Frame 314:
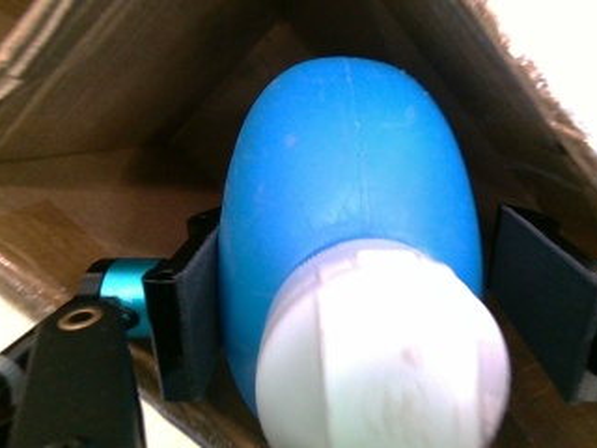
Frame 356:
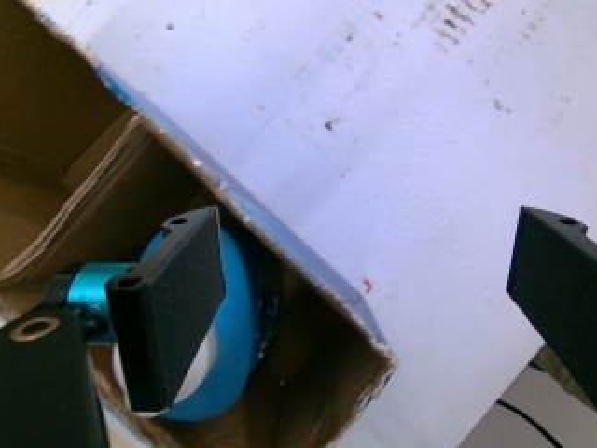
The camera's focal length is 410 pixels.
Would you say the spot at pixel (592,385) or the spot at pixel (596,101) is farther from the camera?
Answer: The spot at pixel (596,101)
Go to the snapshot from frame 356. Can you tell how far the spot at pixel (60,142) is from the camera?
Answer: Approx. 30.7 centimetres
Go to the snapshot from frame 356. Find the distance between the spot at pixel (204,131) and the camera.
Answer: Approx. 34.0 centimetres
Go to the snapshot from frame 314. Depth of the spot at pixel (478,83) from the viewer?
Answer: Approx. 8.8 centimetres
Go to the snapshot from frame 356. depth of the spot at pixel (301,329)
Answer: Approx. 32.6 centimetres
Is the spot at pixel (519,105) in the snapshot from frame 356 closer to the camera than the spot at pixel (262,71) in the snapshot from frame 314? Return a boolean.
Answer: False
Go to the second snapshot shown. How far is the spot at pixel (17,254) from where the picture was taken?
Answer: Approx. 21.1 centimetres
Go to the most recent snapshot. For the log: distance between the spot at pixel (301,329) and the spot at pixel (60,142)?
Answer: Approx. 22.6 centimetres
